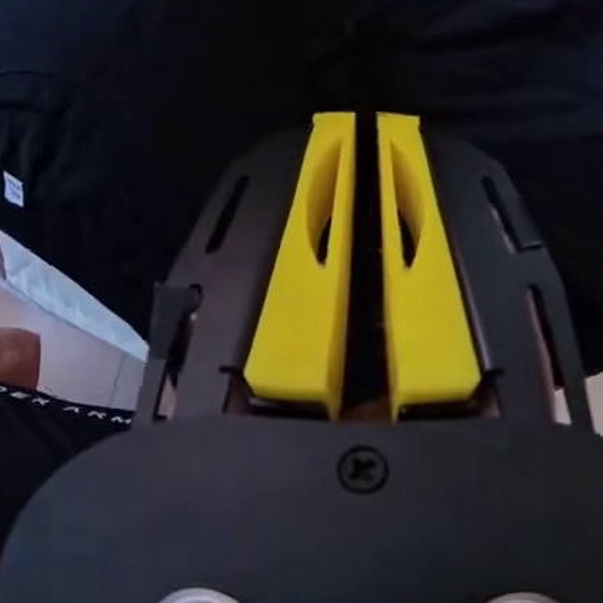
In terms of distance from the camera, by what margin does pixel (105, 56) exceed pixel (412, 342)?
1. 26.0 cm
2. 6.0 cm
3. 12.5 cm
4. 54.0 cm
3
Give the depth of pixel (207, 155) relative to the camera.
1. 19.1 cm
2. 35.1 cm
1
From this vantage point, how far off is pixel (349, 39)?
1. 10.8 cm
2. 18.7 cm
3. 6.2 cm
2
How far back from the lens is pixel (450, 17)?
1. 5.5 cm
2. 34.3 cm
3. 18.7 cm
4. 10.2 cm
3
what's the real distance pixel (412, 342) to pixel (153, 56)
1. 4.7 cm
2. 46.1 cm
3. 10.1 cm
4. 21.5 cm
4
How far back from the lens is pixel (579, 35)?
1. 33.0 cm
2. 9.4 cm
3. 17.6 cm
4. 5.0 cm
3
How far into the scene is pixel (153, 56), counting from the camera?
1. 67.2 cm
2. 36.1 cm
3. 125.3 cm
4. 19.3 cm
4
